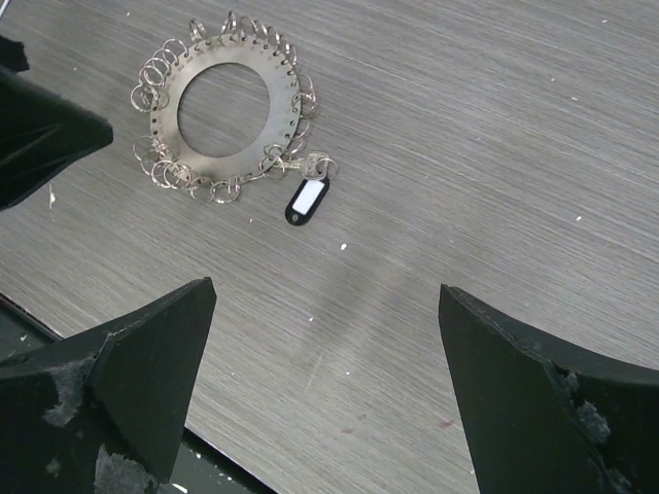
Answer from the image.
### How far does pixel column 497, row 314 lie from the point of view of this shot? Give it in centimetres. Answer in JSON.
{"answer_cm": 11.3}

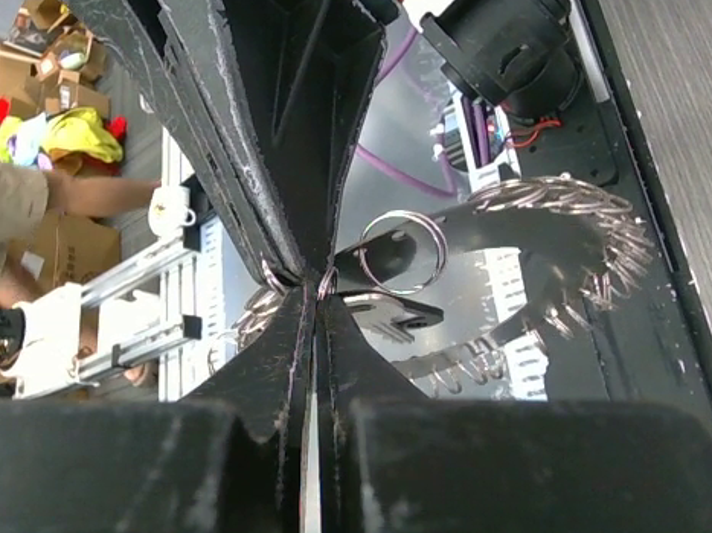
### How far does pixel column 133, row 51 lie from the point of view of this shot? Give it in centimetres. Answer in JSON.
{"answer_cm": 14.4}

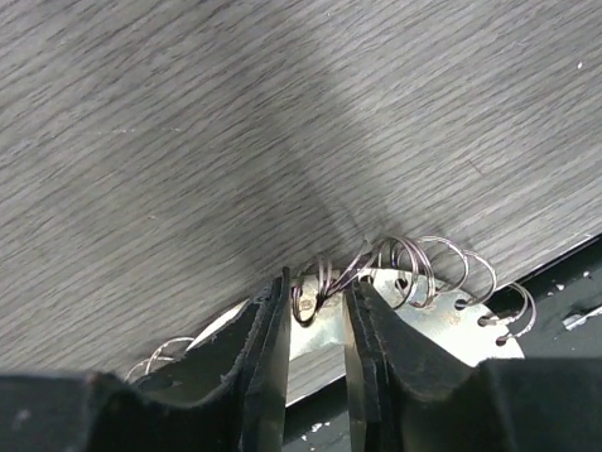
### How far does pixel column 428, row 270 lie from the point of view of this shot? Give it in centimetres. Answer in JSON.
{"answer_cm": 15.9}

